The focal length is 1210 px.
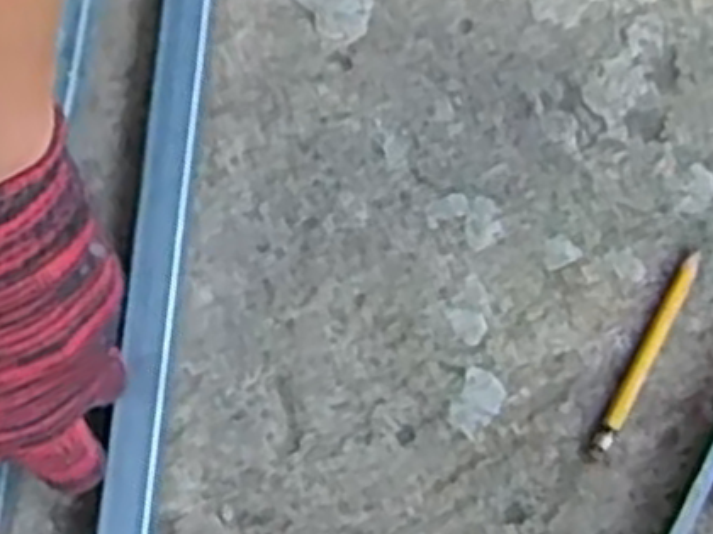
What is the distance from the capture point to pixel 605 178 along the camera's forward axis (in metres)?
0.523

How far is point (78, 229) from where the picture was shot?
42.2 cm

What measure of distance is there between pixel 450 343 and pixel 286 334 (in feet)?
0.227

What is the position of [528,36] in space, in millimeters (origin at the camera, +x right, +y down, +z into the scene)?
(77, -102, 544)

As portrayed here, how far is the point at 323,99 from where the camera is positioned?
54.0 centimetres

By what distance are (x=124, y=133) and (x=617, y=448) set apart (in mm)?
250

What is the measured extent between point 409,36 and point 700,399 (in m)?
0.204

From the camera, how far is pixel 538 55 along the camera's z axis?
54.1 centimetres

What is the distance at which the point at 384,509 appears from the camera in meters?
0.489

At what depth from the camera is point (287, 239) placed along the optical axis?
1.711 ft

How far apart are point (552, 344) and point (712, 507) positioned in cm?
9.2

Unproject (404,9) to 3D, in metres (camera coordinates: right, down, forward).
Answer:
(0.022, -0.115, 0.550)

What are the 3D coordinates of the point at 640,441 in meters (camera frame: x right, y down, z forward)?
(0.117, 0.072, 0.493)

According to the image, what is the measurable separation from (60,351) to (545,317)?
0.201 m

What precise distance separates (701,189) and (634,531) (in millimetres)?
150

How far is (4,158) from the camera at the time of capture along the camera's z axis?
379mm

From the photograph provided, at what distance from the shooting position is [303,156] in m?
0.532

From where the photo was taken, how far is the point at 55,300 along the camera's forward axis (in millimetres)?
422
